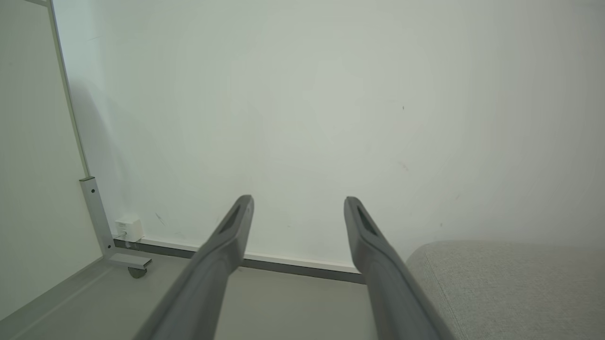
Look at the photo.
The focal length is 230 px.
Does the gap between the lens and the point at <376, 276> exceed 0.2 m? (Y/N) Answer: N.
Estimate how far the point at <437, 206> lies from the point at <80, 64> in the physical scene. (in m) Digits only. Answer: 1.285
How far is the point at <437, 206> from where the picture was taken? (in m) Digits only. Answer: 0.675
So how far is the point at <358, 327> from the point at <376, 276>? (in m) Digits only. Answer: 0.707
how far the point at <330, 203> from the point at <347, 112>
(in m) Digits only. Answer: 0.281
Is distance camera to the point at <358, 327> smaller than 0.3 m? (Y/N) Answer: N.
